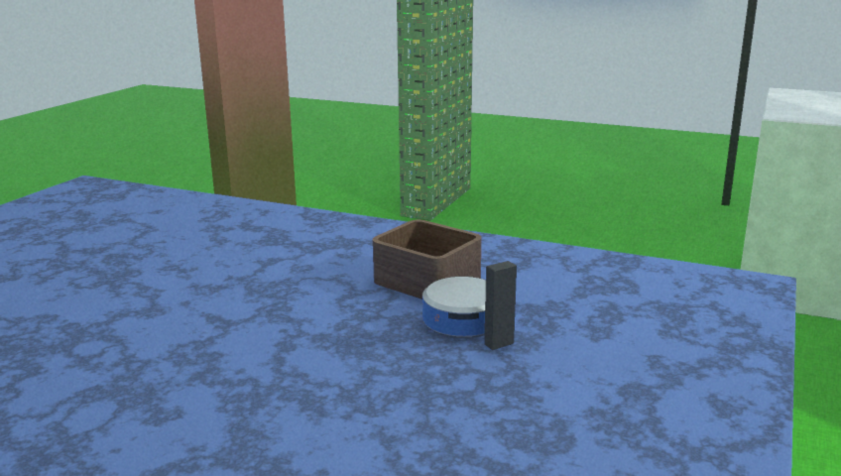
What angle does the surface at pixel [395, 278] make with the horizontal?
around 90°
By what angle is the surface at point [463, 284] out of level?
around 0°
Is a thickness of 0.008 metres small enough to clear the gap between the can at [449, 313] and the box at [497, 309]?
yep
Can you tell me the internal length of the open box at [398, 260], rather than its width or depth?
around 0.092 metres
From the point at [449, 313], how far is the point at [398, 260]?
around 0.128 metres
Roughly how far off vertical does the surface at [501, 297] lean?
around 0°
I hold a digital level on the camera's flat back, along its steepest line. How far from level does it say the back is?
around 69°
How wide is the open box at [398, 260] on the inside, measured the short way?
around 0.081 metres
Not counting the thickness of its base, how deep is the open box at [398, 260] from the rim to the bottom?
around 0.047 metres
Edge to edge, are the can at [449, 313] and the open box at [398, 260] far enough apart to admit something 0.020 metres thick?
nope
